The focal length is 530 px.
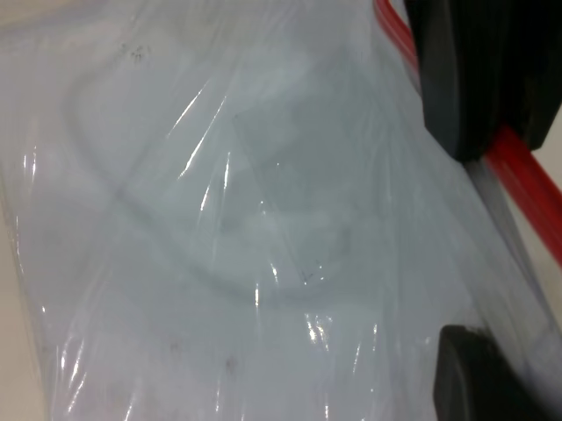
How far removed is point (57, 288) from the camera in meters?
0.231

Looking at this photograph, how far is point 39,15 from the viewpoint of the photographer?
30.1 centimetres

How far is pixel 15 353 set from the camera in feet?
0.748

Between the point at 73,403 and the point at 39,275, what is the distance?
5.7cm

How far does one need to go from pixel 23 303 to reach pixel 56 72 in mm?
126

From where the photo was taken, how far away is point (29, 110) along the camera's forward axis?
0.916 feet

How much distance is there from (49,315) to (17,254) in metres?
0.036

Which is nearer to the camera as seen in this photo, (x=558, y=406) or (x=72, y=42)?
(x=558, y=406)

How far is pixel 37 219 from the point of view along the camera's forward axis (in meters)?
0.242

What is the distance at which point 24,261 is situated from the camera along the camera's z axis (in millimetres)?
239

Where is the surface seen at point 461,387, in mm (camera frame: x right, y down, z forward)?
(33, 31, 97)

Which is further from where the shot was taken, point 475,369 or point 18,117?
point 18,117

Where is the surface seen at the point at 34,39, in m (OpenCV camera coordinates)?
(-0.132, -0.096, 0.295)

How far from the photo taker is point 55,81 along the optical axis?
0.285 metres

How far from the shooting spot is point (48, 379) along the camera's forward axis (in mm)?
221
